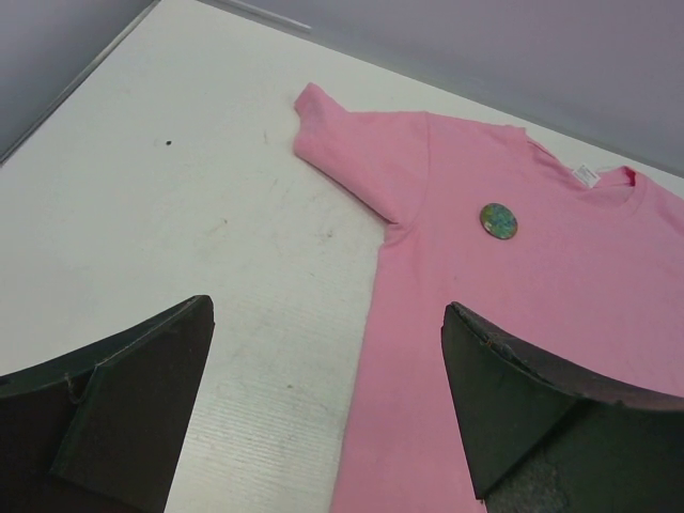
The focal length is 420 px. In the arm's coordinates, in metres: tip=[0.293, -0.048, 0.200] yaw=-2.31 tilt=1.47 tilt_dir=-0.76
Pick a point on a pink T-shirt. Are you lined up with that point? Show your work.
Pink T-shirt: at (557, 289)
Going straight down, the gripper lands at: (273, 422)
Offset right in the image ≈ 0.271 m
Offset up in the image ≈ 0.144 m
Image right, in the arm's axes = (cos(yaw), sin(yaw)) = (cos(-2.31), sin(-2.31)) = (-0.674, -0.739)
Image up, in the arm's axes = (-sin(yaw), cos(yaw)) = (0.739, -0.674)
Move = offset right · image right + offset up · image up = 0.271 · (-0.674, -0.739) + 0.144 · (0.739, -0.674) = (-0.076, -0.297) m
New position = tip + move = (0.293, -0.048) + (-0.076, -0.297) = (0.217, -0.345) m
Distance to move = √((-0.076)² + (-0.297)²) = 0.307 m
Lined up (within 0.02 m)? 0.307 ≥ 0.02, so no
